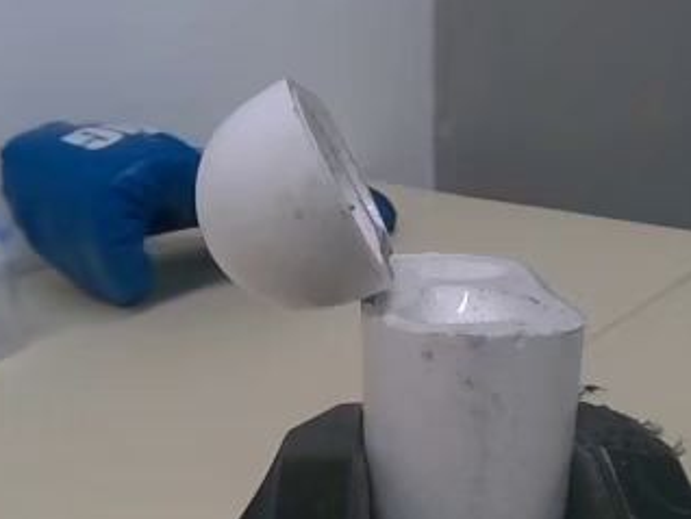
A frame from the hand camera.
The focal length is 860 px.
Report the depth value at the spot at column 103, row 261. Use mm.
518

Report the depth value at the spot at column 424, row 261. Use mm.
83

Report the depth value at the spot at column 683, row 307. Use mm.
484

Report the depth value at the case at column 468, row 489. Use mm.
71

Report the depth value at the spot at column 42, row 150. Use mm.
555

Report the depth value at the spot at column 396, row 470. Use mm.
74

